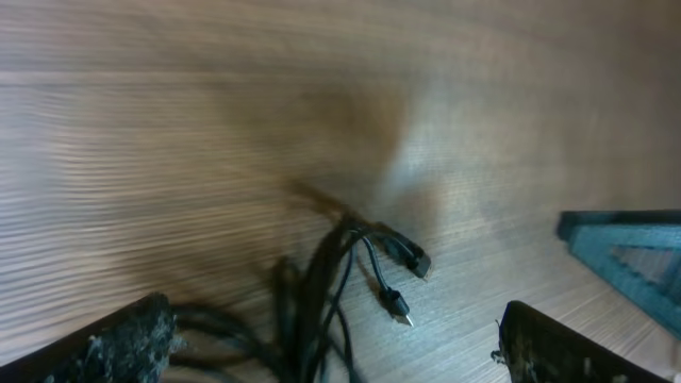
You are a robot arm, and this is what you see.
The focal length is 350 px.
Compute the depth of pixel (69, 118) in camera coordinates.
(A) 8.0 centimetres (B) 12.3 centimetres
B
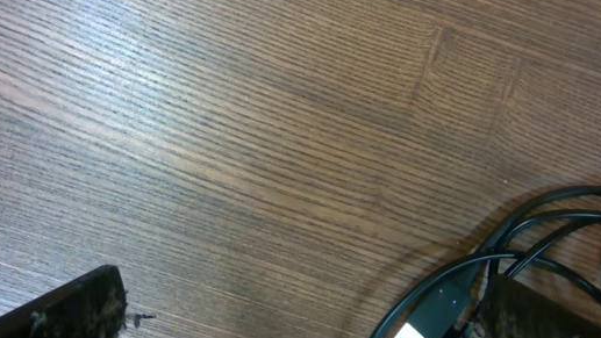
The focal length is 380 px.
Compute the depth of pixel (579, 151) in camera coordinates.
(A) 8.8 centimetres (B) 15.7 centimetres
B
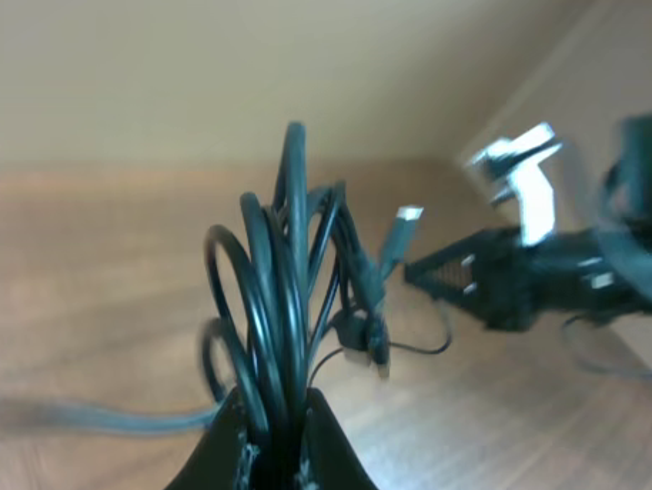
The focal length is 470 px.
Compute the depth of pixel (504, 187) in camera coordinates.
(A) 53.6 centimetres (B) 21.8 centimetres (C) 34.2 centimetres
C
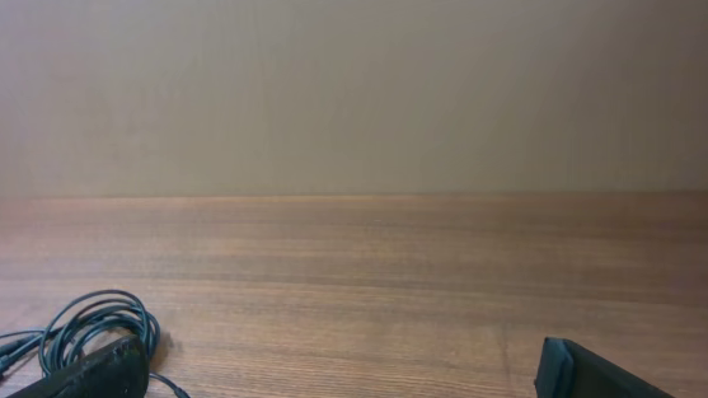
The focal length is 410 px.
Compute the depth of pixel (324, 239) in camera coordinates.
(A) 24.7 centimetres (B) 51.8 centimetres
B
